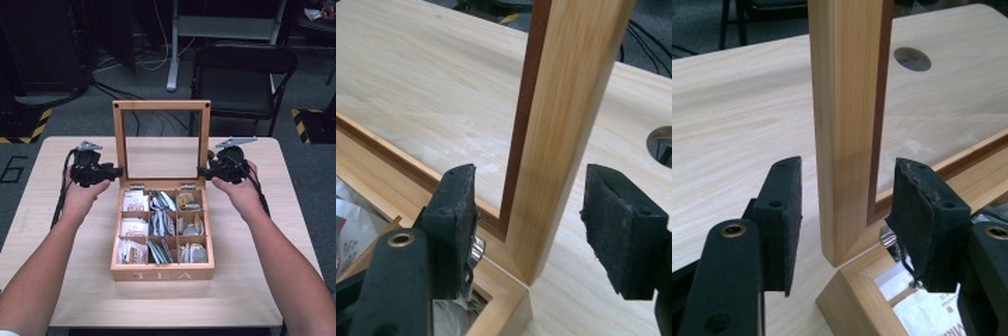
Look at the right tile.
Out of the spot at pixel (842, 93) and the spot at pixel (793, 147), which one is the farther away?
spot at pixel (793, 147)
Which one's further back, the lid post at (842, 84) or the spot at pixel (714, 219)?
spot at pixel (714, 219)
Which is closest to the camera between the spot at pixel (827, 185) and the spot at pixel (688, 118)?
spot at pixel (827, 185)
Depth reading at the spot at pixel (727, 185)? Measure in cm. Leave out the unit.
23.7
Let me know whether the spot at pixel (965, 247) is farther from the camera than 10 centimetres.
no
